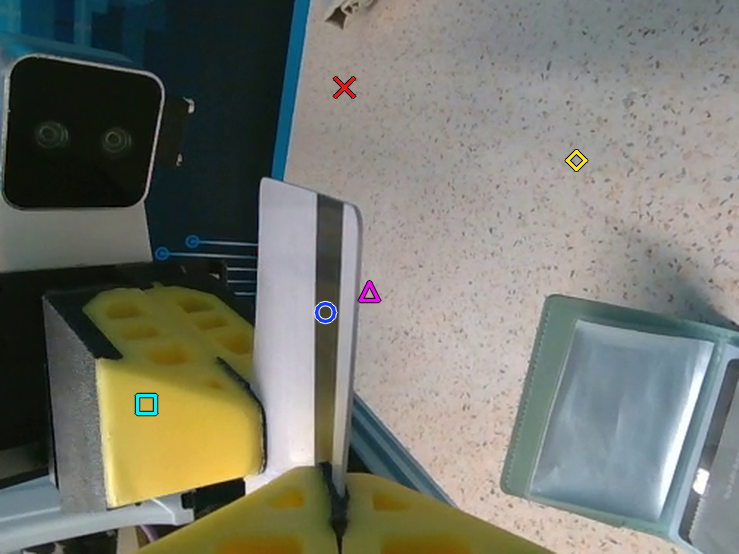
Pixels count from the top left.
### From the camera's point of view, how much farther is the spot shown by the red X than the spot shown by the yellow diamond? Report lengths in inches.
around 9.6 inches

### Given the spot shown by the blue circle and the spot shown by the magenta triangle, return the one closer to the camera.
the spot shown by the blue circle

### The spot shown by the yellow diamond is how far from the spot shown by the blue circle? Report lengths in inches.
around 11.0 inches

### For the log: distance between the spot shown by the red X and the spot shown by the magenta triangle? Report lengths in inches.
around 8.3 inches

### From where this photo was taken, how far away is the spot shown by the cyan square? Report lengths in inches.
around 4.6 inches

